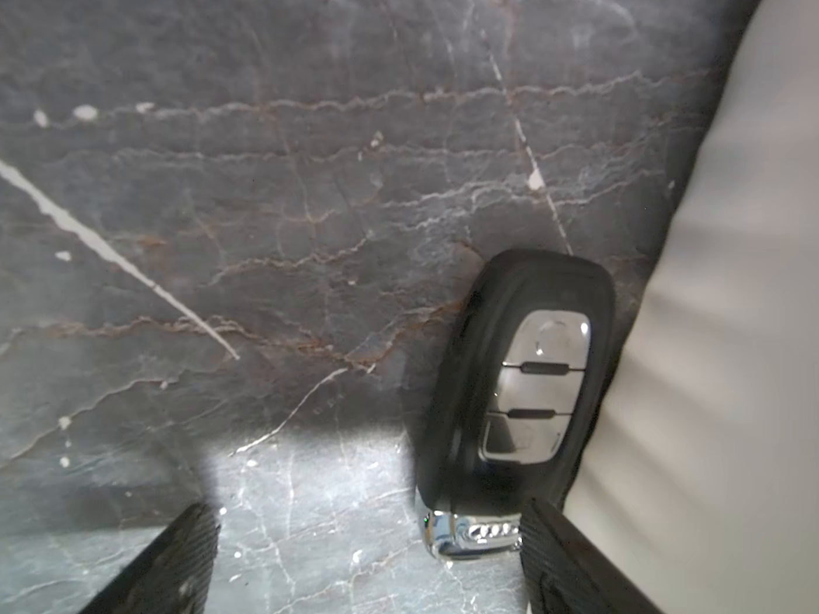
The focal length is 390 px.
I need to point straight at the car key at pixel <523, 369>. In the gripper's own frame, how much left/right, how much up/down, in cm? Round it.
3 cm right and 4 cm up
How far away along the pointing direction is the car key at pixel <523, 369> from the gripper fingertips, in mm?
9 mm
